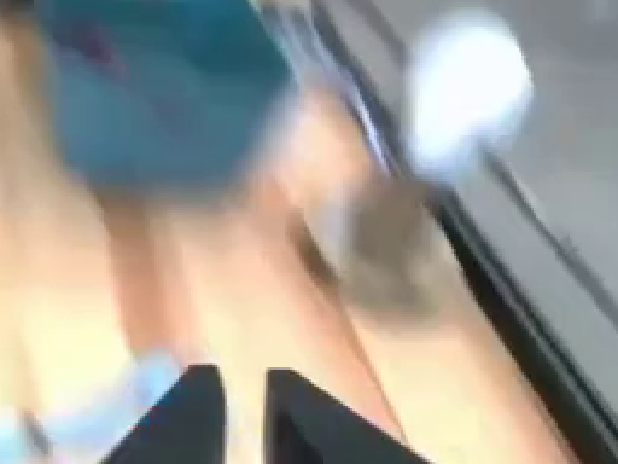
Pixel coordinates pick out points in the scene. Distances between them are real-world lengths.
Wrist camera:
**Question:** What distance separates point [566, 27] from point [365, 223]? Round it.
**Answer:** around 3.76 m

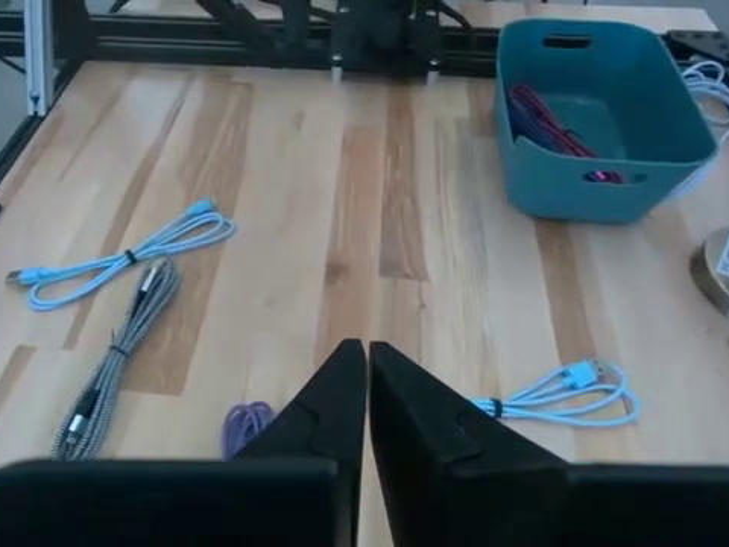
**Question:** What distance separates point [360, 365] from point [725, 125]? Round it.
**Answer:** around 0.60 m

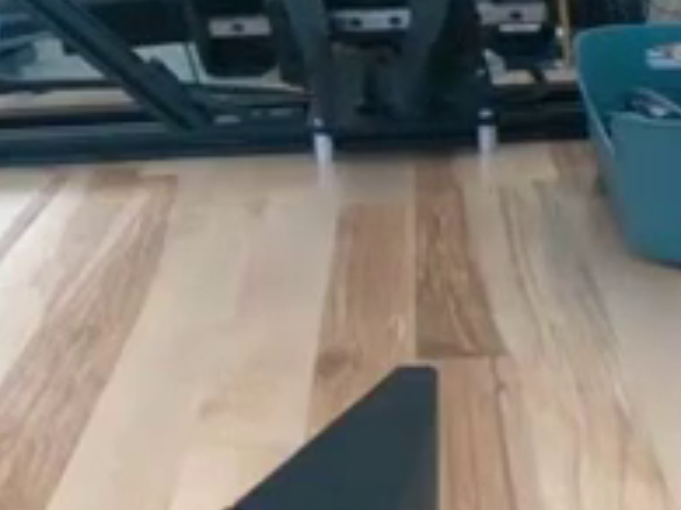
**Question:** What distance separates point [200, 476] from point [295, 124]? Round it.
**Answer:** around 0.38 m

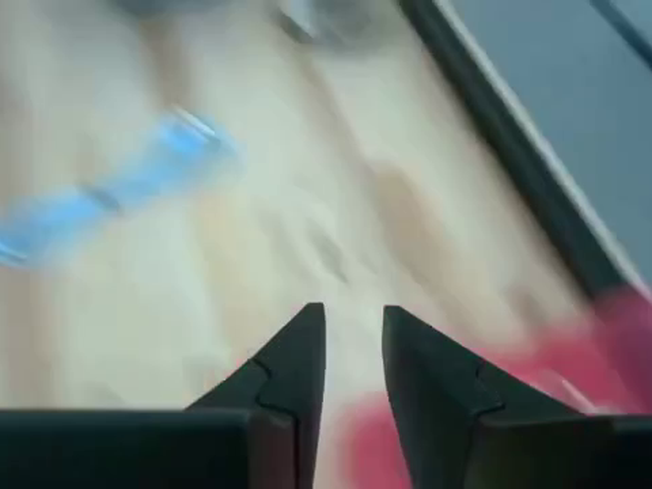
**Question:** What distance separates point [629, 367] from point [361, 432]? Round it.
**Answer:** around 0.17 m

